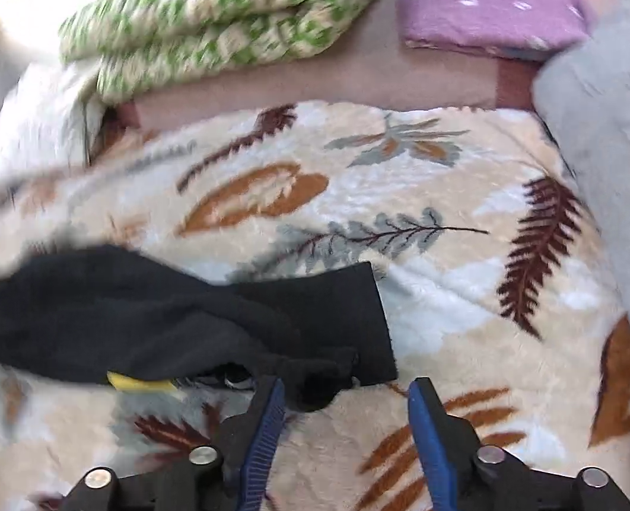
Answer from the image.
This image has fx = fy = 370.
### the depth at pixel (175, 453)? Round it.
Its depth is about 20 cm.

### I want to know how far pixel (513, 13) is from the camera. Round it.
Close to 34 cm.

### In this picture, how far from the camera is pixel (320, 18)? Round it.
About 36 cm from the camera.

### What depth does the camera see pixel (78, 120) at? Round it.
I'd estimate 55 cm.

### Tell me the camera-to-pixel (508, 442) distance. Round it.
Its depth is about 17 cm.

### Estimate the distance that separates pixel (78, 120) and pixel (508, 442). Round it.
77 cm or so.

